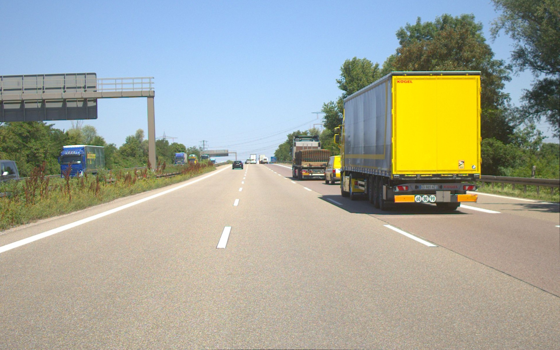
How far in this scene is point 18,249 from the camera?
17.9m

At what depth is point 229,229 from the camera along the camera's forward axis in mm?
22927

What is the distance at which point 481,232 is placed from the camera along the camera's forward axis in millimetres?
21556

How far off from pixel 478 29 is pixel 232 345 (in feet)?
205

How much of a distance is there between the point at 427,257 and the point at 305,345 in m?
7.98

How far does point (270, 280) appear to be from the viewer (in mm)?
12962

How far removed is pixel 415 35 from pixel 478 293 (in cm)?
6913

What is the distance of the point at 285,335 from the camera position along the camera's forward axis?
8.97 metres

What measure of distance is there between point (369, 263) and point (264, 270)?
1767 millimetres

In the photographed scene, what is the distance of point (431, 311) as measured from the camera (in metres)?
10.2

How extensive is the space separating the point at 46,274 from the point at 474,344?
24.0 feet

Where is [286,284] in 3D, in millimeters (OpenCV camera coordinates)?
(103, 1411, 12537)

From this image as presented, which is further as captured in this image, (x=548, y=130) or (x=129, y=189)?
(x=548, y=130)

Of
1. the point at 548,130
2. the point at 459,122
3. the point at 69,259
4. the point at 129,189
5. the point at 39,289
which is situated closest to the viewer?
the point at 39,289

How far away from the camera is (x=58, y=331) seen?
9118mm

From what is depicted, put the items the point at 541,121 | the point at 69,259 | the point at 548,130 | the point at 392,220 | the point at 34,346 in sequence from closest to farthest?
the point at 34,346 < the point at 69,259 < the point at 392,220 < the point at 548,130 < the point at 541,121

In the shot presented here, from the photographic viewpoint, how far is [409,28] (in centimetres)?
7953

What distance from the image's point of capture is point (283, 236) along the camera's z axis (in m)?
20.8

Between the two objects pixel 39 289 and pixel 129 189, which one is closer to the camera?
pixel 39 289

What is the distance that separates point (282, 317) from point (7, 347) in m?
2.82

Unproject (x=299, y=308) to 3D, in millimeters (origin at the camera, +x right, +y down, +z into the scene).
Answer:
(222, 1444, 10623)

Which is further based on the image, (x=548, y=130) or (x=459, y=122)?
(x=548, y=130)

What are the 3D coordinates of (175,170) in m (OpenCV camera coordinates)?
(-7.74, -0.10, 75.33)
